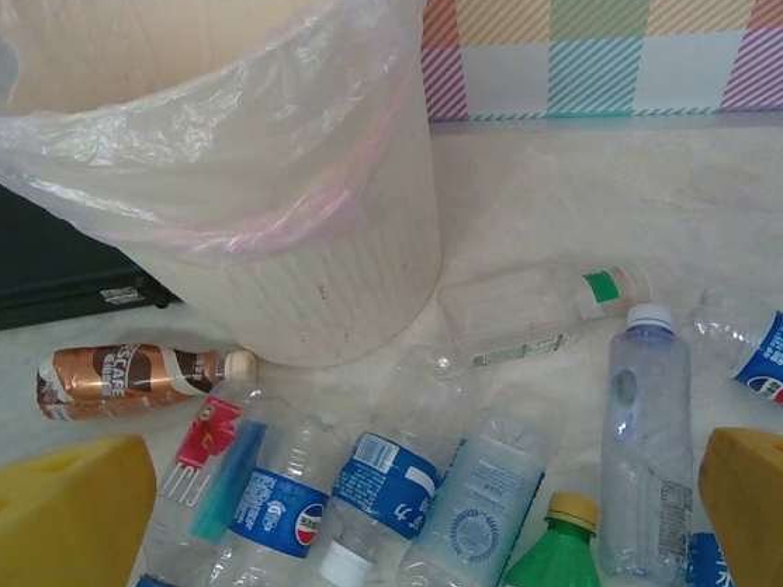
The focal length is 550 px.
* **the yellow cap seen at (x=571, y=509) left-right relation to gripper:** Right
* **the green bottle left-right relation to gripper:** Right
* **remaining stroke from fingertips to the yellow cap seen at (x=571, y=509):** 16.6 centimeters
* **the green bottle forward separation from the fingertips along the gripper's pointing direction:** 14.1 centimeters
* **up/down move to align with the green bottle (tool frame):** 23.1 centimeters down
